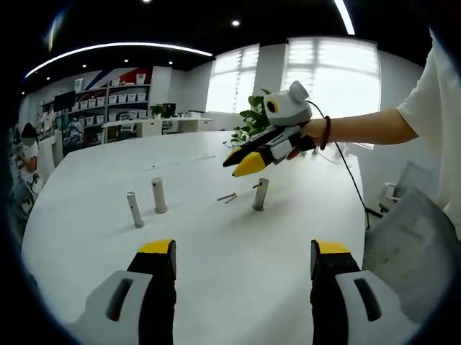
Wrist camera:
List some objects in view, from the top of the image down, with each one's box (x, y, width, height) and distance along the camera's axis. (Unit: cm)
green potted plant: [230, 89, 42, 58], 81.3 cm
white storage bin: [137, 93, 9, 8], 368.8 cm
white storage bin: [127, 93, 9, 9], 344.1 cm
green potted plant: [150, 104, 15, 15], 275.0 cm
white storage bin: [138, 110, 9, 9], 391.0 cm
silver metal cylinder: [151, 178, 16, 35], 24.9 cm
silver metal cylinder: [252, 178, 17, 33], 29.1 cm
silver metal cylinder: [127, 191, 17, 37], 20.2 cm

